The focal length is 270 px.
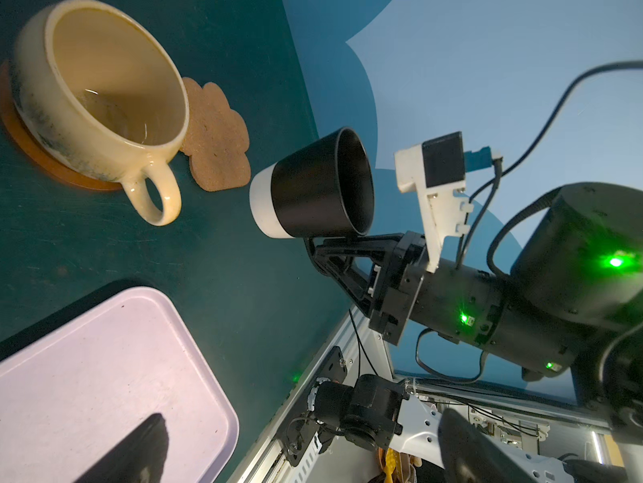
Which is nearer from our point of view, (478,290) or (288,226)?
(478,290)

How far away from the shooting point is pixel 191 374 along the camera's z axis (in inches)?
10.97

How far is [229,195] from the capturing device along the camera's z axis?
0.354 metres

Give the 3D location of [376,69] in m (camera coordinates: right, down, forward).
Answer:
(0.091, -0.274, 0.501)

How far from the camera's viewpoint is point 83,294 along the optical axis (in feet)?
0.702

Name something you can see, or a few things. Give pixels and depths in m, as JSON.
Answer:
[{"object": "black mug", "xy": [312, 190], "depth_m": 0.236}, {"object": "paw coaster", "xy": [216, 138], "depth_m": 0.339}]

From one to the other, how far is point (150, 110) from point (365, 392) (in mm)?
428

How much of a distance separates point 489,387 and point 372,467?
0.327m

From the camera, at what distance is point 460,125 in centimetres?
48.4

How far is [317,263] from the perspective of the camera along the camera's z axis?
0.283m

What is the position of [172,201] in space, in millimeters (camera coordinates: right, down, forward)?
(-117, -28, 207)

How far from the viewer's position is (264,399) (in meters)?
0.363

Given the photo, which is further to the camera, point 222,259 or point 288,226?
point 222,259

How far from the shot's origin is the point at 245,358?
345 millimetres

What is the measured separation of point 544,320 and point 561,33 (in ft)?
1.297

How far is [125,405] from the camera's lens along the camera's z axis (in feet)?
0.738

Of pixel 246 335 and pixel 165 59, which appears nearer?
pixel 165 59

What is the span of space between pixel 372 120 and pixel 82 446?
57.5cm
